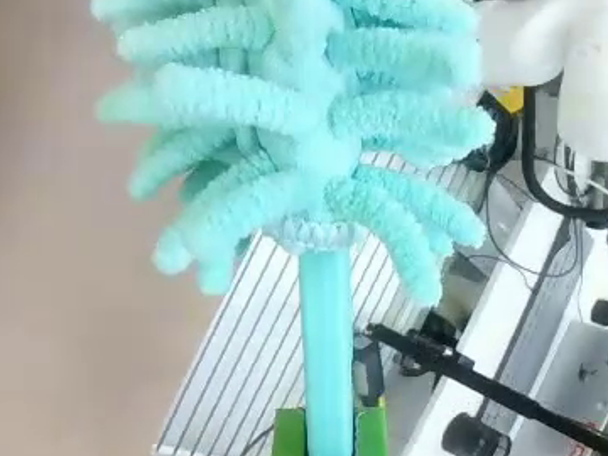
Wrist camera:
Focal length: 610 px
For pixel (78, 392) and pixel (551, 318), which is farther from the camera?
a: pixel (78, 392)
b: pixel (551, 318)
b: pixel (551, 318)
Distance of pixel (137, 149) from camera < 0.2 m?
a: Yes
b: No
b: No
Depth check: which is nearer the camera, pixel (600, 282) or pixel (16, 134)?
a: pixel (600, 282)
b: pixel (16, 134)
b: pixel (16, 134)
